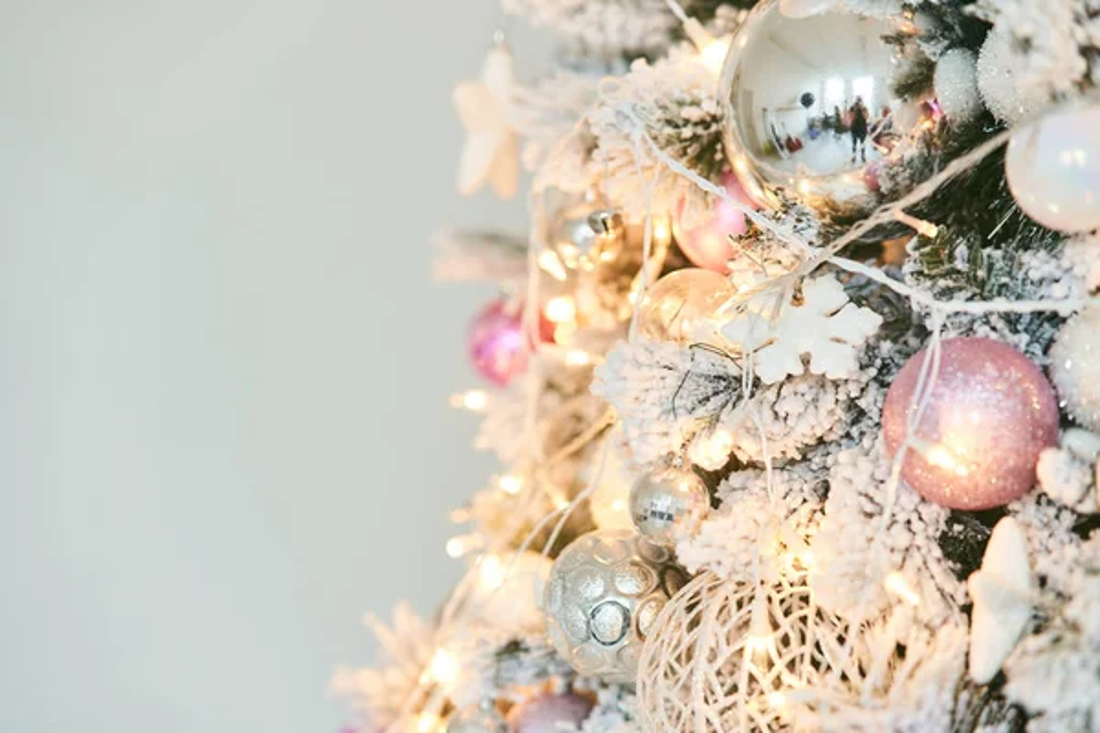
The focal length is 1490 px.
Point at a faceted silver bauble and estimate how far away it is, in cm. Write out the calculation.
Pixel: (607, 601)
Endpoints: (578, 671), (635, 536)
Apparent size = √((635 - 578)² + (671 - 536)²) = 147 px
True size ≈ 7.8 cm
Depth = focal length · true size / apparent size = 1490 · 7.8 / 147 = 79.1 cm
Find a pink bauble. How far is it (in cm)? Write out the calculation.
Pixel: (974, 424)
Endpoints: (923, 495), (1022, 354)
Apparent size = √((1022 - 923)² + (495 - 354)²) = 172 px
True size ≈ 7.6 cm
Depth = focal length · true size / apparent size = 1490 · 7.6 / 172 = 65.8 cm
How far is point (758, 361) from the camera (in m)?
0.704
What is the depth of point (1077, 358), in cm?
66.0
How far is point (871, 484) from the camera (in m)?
0.687
